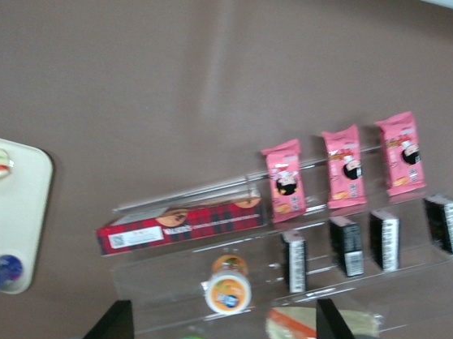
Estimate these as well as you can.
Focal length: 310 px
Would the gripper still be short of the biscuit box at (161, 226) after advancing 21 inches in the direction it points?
no
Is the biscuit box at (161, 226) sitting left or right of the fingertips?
left
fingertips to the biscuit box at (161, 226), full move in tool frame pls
left 4.4 inches, then down 1.0 inches, then forward 11.0 inches
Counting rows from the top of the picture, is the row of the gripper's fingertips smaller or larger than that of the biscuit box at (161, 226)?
larger
